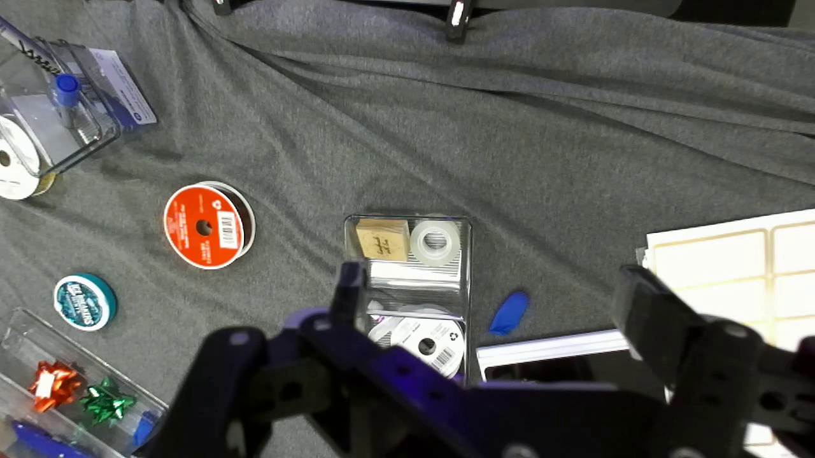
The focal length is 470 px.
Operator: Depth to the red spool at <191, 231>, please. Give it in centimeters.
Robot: 53.9 cm
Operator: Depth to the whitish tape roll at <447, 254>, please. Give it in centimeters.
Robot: 50.6 cm
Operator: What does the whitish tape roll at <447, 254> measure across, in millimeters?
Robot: 53 mm
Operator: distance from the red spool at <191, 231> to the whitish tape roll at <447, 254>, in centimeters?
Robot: 29.4 cm
